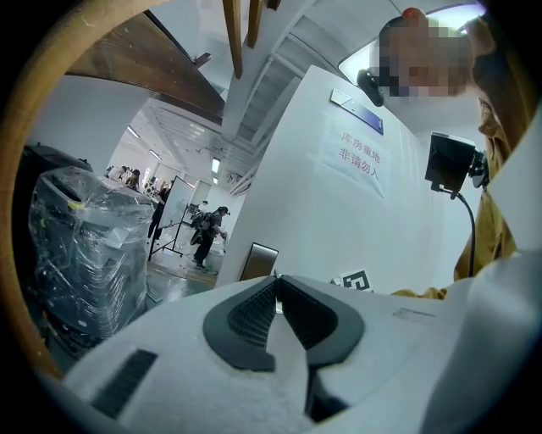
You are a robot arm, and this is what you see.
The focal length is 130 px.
Q: Quick sanity check: the point at (303, 141) more than 720 mm out from the camera?
A: nope
Q: Where in the image do you see any lock plate, and how far from the camera (in millimetres)? Write "missing" for anything that's not in the picture.
A: (258, 260), 304 mm
Q: i need the depth for the point at (319, 136)
No need to be exact.
A: 355 mm
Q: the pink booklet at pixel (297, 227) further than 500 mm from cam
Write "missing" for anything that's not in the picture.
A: missing
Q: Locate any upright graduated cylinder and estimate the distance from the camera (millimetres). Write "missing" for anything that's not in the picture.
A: missing
